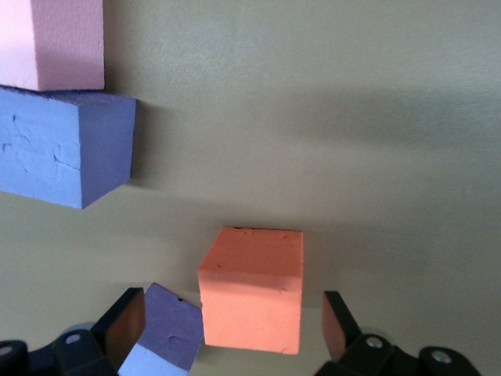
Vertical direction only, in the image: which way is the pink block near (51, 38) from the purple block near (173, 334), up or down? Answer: Up.
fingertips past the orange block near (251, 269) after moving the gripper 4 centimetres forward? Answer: Yes.
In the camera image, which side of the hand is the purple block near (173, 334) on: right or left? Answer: Left.
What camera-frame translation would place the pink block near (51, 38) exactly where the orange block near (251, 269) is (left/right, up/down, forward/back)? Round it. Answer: Right by 11 centimetres / down by 13 centimetres / forward by 2 centimetres.
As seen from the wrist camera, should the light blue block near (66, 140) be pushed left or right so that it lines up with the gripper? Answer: Right.
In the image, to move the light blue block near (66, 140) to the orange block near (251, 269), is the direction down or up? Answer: Down.
